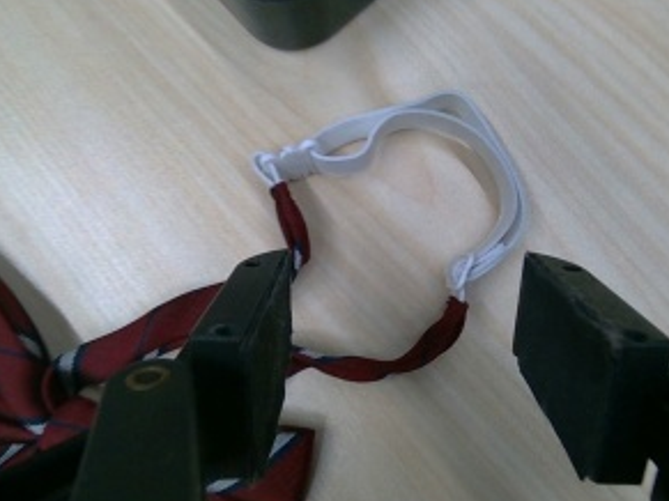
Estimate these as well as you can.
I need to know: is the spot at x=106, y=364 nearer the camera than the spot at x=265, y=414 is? No
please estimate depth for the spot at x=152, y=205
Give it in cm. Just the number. 16
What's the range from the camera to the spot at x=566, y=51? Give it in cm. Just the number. 15
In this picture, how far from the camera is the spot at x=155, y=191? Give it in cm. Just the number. 16
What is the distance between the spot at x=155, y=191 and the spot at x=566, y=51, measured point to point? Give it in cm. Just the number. 14
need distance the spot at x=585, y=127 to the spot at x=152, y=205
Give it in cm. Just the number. 14
